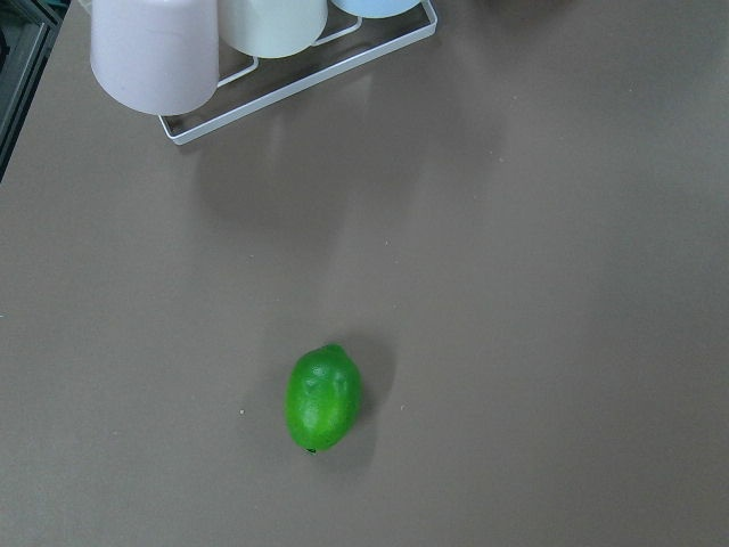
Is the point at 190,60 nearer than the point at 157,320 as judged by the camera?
Yes

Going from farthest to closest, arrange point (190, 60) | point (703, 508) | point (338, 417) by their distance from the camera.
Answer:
point (703, 508) > point (338, 417) > point (190, 60)

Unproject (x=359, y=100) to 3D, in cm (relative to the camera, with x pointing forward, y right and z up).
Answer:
(39.1, -0.4, 13.0)

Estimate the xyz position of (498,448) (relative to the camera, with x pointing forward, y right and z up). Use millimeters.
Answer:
(367, 92, -119)

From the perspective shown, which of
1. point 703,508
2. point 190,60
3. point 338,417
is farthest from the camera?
point 703,508

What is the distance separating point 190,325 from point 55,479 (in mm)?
140

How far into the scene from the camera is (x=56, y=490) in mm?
365

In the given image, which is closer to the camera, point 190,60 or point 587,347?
point 190,60

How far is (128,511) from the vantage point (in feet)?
1.192

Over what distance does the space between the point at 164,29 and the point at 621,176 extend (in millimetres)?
315

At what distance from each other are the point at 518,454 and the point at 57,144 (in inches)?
15.72

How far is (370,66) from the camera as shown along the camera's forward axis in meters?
0.395

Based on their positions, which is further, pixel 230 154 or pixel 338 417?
pixel 230 154

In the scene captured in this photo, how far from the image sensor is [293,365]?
1.225 ft

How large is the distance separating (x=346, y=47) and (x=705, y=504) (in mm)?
411

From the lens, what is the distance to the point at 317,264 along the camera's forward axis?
1.247 ft

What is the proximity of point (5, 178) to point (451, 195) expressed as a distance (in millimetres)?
327

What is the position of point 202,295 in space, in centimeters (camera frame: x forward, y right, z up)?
(37.8, -11.6, -1.4)

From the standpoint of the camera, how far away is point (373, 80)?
1.290 ft

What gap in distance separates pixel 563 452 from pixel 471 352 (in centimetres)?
9.3

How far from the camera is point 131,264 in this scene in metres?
0.380

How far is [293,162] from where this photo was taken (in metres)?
0.387

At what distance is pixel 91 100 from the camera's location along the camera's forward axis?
1.286 feet
